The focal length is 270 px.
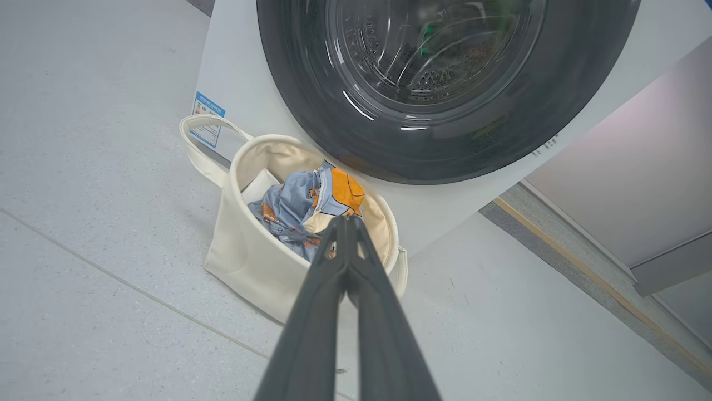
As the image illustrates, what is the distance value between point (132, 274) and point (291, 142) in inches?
13.79

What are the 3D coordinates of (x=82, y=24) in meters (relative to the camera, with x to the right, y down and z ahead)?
(-0.788, -0.499, 0.738)

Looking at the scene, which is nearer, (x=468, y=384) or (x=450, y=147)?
(x=450, y=147)

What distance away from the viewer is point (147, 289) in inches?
17.51

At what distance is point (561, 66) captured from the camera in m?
0.359

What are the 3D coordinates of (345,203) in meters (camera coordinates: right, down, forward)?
(-0.016, 0.012, 0.458)

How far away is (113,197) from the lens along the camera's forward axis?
50.4cm

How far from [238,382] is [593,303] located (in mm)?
1884

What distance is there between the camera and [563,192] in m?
1.546

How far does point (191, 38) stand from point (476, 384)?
56.71 inches

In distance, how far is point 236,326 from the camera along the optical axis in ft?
1.578

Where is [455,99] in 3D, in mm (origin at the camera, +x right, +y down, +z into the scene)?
(167, -160, 456)

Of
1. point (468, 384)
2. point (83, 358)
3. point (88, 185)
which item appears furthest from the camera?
point (468, 384)

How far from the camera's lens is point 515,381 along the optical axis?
30.81 inches

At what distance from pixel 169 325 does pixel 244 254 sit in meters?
0.165

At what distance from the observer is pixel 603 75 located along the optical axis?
344 mm

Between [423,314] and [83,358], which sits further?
[423,314]

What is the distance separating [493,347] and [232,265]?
0.794 m

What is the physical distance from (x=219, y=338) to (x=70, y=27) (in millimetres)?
941

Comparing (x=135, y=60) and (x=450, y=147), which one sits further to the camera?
(x=135, y=60)

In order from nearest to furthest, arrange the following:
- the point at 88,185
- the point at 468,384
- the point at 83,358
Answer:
1. the point at 83,358
2. the point at 88,185
3. the point at 468,384

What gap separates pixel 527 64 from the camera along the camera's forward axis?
15.02 inches

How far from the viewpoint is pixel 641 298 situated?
5.361ft
